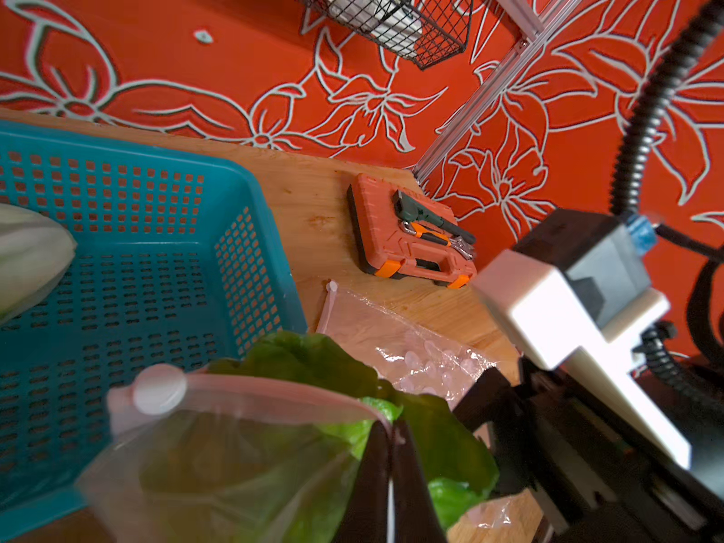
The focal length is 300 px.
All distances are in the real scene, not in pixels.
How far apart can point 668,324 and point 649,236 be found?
28 millimetres

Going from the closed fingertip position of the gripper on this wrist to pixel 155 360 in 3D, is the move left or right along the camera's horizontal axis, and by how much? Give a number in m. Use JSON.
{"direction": "left", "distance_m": 0.206}

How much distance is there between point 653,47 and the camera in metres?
0.478

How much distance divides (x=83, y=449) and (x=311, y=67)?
1.663ft

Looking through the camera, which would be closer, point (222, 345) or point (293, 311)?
point (293, 311)

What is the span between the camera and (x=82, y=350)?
29.1 centimetres

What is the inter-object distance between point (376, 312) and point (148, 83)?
0.425m

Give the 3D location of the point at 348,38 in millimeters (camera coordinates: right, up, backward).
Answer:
(-19, 343, -470)

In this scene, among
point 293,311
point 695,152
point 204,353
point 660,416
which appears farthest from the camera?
point 695,152

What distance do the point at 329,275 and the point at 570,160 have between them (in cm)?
54.8

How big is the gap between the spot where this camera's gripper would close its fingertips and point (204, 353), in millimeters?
299

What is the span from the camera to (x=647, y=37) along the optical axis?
0.482 m

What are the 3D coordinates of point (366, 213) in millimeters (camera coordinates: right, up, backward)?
(10, 96, -528)

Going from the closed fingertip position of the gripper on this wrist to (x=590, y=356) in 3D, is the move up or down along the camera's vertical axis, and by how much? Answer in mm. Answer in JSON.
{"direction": "up", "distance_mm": 21}

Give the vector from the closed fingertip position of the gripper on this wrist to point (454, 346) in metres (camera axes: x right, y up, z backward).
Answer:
(0.163, -0.082, -0.455)

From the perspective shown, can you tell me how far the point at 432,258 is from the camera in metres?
0.579

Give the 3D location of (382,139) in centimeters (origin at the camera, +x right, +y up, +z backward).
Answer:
(5.1, 28.9, -69.8)

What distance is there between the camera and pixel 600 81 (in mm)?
540

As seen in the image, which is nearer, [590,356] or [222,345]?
[590,356]

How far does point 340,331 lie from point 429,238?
249mm

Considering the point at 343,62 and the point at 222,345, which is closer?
the point at 222,345

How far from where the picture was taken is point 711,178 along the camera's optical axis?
447mm

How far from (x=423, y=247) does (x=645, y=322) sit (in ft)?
1.561

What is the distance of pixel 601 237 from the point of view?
0.285ft

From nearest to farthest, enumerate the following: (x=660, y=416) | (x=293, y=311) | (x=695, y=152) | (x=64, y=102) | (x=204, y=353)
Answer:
(x=660, y=416) < (x=293, y=311) < (x=204, y=353) < (x=64, y=102) < (x=695, y=152)

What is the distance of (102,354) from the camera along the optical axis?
0.297 m

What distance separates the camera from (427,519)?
0.201 feet
